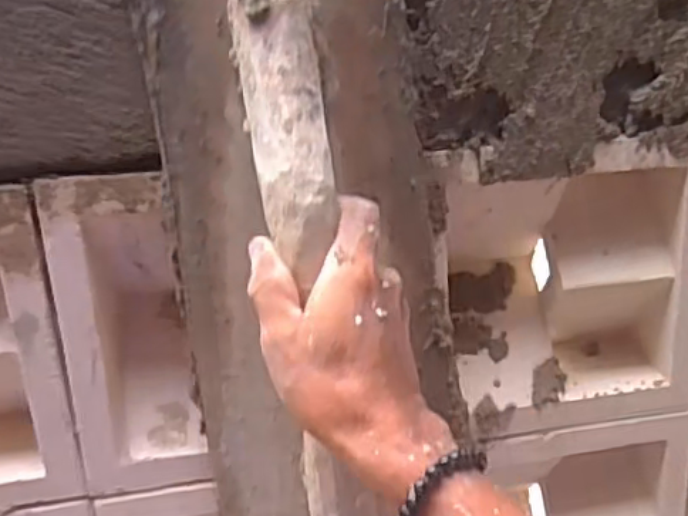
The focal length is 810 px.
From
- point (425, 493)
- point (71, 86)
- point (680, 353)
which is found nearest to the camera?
point (425, 493)

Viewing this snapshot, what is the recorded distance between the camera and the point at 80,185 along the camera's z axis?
0.449m

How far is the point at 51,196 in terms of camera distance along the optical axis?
0.451 metres

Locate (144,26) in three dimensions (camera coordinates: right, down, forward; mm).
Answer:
(-98, -117, 414)

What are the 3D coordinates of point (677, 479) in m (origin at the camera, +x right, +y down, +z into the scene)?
(0.245, 0.163, 0.575)

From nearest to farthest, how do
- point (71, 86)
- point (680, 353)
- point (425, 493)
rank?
1. point (425, 493)
2. point (71, 86)
3. point (680, 353)

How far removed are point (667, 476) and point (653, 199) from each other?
0.211 m

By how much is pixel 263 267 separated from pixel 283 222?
0.026 metres

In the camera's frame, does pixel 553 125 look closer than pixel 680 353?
Yes

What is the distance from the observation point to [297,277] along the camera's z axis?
0.408 m

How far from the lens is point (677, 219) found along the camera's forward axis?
506 mm

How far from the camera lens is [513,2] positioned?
432 mm

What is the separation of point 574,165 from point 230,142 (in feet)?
0.662

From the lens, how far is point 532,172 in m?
0.470

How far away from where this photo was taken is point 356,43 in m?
0.423

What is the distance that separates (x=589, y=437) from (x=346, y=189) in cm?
25.0

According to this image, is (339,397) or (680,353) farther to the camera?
(680,353)

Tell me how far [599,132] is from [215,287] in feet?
0.795

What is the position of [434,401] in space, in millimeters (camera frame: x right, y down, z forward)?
(57, 88, 499)

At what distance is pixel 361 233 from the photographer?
40.4 cm

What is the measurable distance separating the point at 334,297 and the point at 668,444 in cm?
31.8

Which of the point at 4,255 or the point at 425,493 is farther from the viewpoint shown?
the point at 4,255

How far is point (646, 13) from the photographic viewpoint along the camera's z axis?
0.443 meters
